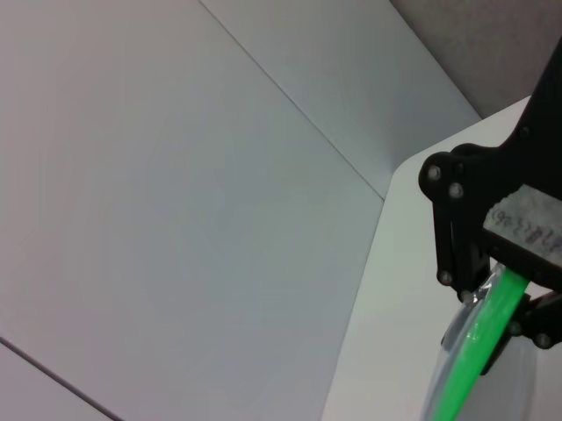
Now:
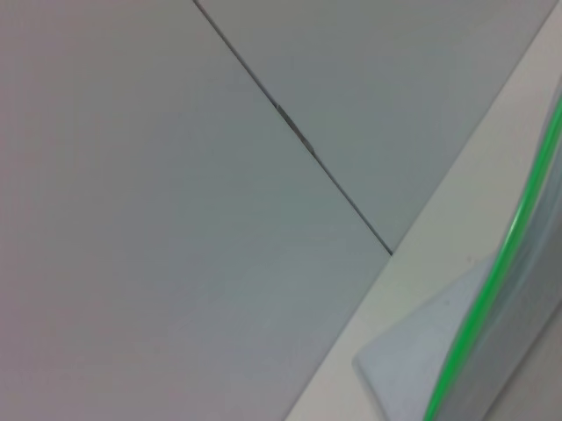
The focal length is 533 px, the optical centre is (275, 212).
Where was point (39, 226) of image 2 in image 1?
out of view
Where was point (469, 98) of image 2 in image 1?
[325, 319]
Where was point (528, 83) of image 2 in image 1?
[375, 288]
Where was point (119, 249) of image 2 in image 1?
out of view
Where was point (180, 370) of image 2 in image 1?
out of view
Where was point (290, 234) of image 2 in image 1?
out of view
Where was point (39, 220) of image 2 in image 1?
out of view
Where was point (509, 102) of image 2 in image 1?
[363, 310]
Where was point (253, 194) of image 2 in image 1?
out of view
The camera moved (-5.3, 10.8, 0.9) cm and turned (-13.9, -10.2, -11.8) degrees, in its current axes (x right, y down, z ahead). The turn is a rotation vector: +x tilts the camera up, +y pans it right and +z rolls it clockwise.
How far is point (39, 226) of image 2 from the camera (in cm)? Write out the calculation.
Match in image 1: out of view, so can't triangulate
Depth by eye ≈ 30.0 cm
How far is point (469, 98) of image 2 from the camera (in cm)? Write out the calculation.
Match in image 1: (325, 319)
Lens distortion: small
Corrected for the turn = (325, 319) rotated by (13.9, 10.2, 11.8) degrees = (411, 208)
Parallax in y = 208 - 98 = 110 px
Pixels from centre = 208 - 212 = -4 px
Depth = (focal length * move down - pixels from centre * move ahead) / parallax = (533 * 10.8 - (-4) * 0.9) / 110 = (5756.4 - (-3.6)) / 110 = 5760 / 110 = 52.4 cm
